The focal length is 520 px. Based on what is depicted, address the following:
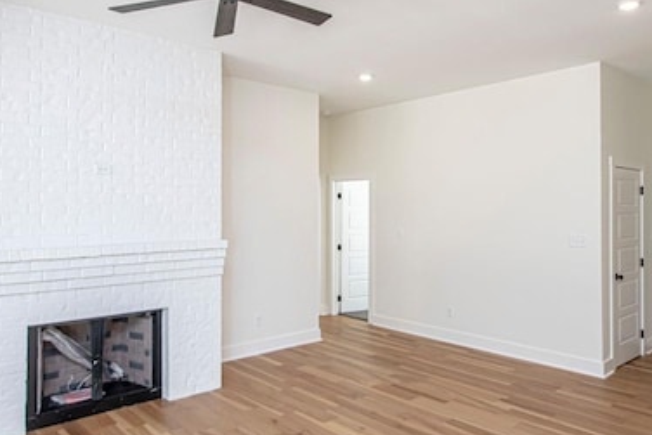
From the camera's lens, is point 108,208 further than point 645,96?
No

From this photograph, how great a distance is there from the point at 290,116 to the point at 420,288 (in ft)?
8.69

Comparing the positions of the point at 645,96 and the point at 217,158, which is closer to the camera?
the point at 217,158

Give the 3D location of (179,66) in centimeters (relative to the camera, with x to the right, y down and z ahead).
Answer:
(-126, -130, 439)

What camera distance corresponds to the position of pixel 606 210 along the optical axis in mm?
5004

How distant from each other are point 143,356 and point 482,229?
3759 mm

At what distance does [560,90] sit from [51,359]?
5.15 m

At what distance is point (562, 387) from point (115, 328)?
3.94 metres

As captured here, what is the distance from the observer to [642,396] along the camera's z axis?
14.7 ft

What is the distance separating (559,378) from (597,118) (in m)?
2.47

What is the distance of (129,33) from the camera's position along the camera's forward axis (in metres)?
4.07

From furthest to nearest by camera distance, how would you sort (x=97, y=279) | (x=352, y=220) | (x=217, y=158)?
(x=352, y=220) > (x=217, y=158) > (x=97, y=279)

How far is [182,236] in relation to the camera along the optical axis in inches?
175

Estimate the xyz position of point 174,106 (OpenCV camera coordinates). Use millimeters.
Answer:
(-1290, -948, 4362)

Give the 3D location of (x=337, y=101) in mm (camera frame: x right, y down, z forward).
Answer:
(143, -1490, 6568)

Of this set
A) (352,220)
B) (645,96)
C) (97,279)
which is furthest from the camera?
(352,220)

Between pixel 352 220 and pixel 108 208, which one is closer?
pixel 108 208

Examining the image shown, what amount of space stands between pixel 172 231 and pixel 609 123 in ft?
13.9

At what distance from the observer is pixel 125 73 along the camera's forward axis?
4075mm

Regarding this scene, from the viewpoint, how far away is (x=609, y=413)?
408 cm

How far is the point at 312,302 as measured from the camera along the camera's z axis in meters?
6.21

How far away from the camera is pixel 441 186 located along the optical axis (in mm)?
6240

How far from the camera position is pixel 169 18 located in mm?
3753
